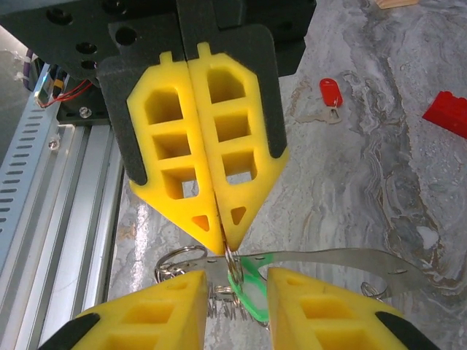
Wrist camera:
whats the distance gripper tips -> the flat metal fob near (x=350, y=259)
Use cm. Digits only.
19.5

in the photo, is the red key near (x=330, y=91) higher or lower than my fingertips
higher

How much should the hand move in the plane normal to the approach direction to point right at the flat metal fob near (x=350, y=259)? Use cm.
right 10.3, then down 10.4

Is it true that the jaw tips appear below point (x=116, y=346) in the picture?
no

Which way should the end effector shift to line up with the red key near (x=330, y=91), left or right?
right

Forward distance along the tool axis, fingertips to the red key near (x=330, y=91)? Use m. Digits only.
0.292

